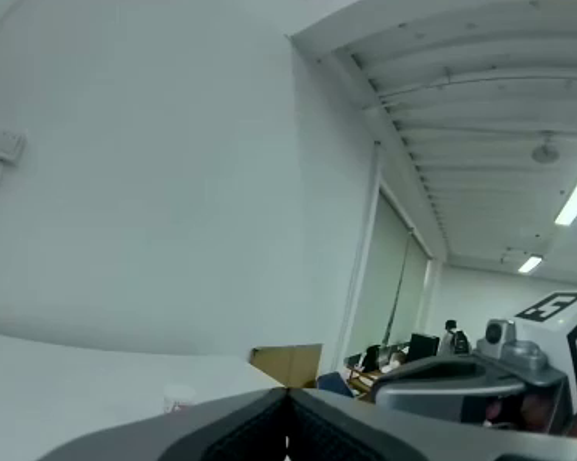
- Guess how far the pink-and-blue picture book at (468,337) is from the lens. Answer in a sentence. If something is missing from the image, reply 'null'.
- null
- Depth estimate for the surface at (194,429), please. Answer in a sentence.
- Relative to the camera, the surface at (194,429) sits at a depth of 0.2ft.
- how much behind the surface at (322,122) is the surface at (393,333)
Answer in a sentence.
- With the surface at (322,122) set to zero depth, the surface at (393,333) sits at 5.4ft.
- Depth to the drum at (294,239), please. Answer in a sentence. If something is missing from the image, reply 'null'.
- null
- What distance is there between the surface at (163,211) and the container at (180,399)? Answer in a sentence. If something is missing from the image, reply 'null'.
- The real-world distance between the surface at (163,211) and the container at (180,399) is approximately 2.0ft.
